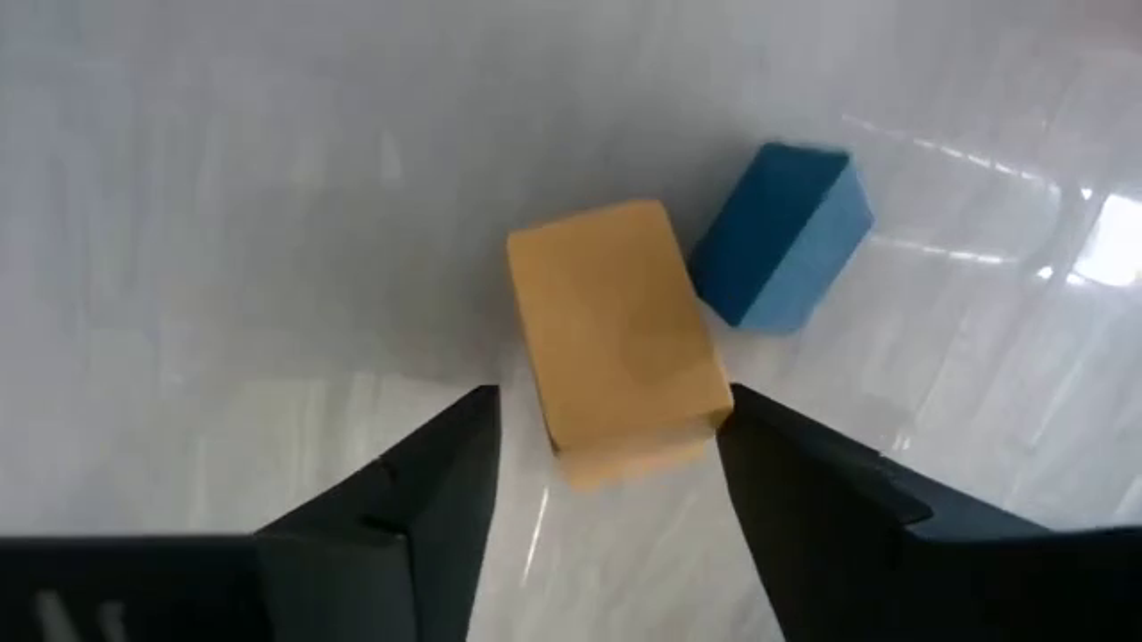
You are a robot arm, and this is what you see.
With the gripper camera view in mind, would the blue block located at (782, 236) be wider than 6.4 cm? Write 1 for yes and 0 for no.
0
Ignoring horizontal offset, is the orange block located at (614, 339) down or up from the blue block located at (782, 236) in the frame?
down
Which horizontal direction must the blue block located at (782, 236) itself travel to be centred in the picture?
left
